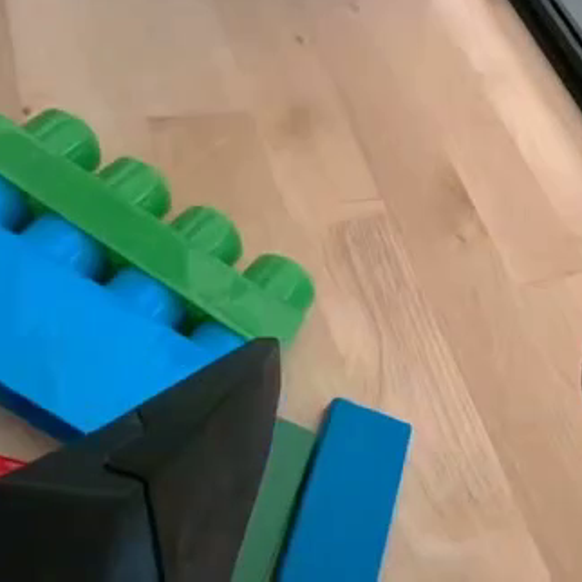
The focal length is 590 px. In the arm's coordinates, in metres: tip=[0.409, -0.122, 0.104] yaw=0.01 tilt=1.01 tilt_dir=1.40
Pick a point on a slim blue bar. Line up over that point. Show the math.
Slim blue bar: pixel (335, 546)
Going straight down, the gripper lands at: (330, 491)
Error right in the picture ≈ 0.003 m
Error up in the picture ≈ -0.016 m
Picture right, in the arm's axes = (cos(yaw), sin(yaw)) = (cos(0.01), sin(0.01)) = (1.000, 0.010)
Picture up, in the arm's axes = (-sin(yaw), cos(yaw)) = (-0.010, 1.000)
Move = error right · picture right + error up · picture up = 0.003 · (1.000, 0.010) + (-0.016) · (-0.010, 1.000) = (0.003, -0.016) m
New position = tip + move = (0.409, -0.122) + (0.003, -0.016) = (0.412, -0.138) m
Distance to move = √(0.003² + (-0.016)²) = 0.016 m
Lined up before moving (within 0.02 m)? 0.016 < 0.02, so yes
